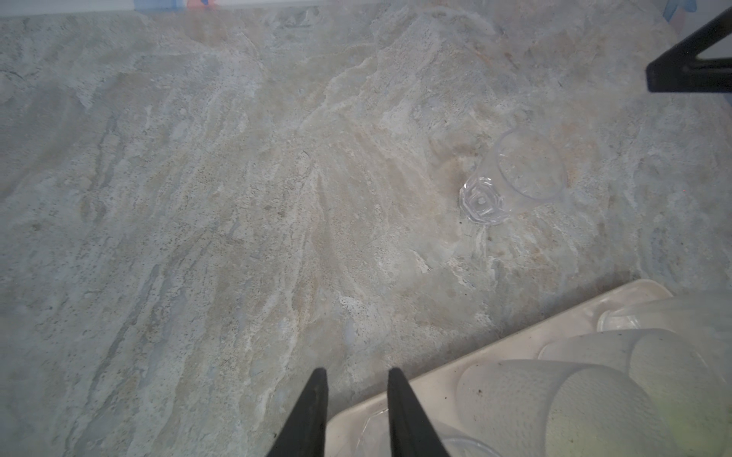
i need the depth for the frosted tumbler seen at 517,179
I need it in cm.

29.5cm

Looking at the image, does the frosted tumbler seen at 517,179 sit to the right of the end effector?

Yep

